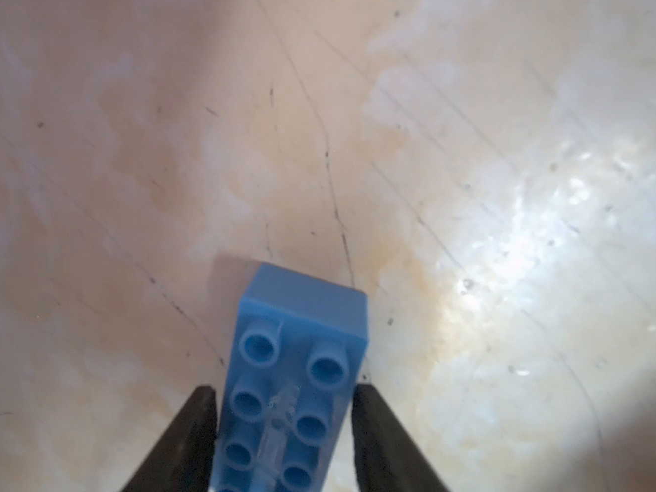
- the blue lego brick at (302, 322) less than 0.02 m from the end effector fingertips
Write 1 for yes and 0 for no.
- 0
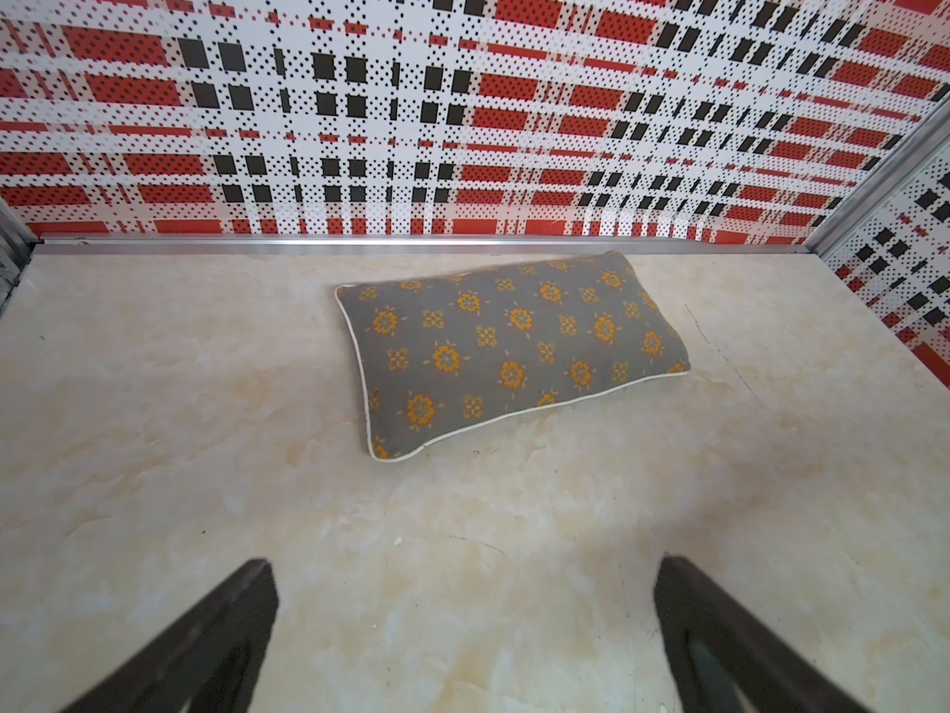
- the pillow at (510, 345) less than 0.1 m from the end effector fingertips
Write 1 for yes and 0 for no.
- 0
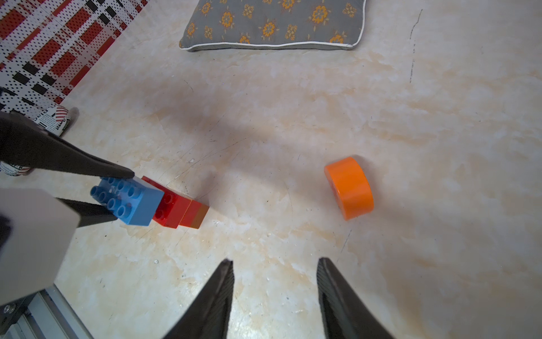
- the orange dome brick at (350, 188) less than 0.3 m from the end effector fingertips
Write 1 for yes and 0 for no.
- 1
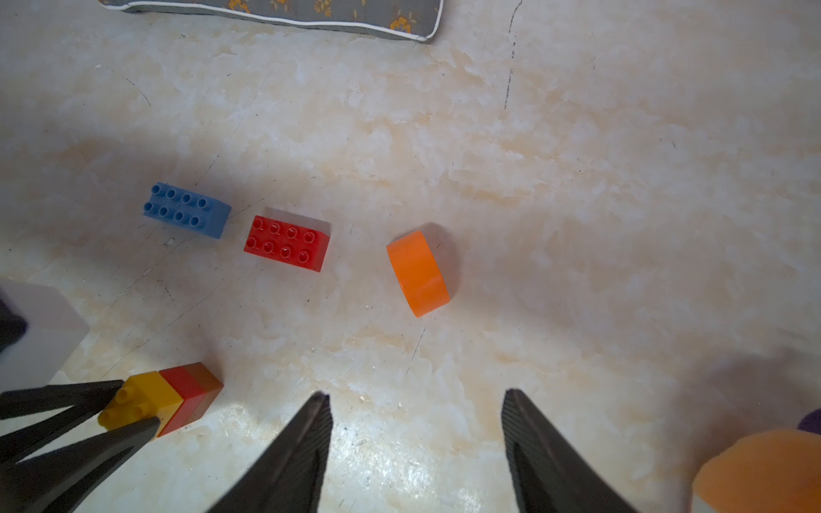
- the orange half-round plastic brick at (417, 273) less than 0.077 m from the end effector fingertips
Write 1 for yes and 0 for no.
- 0
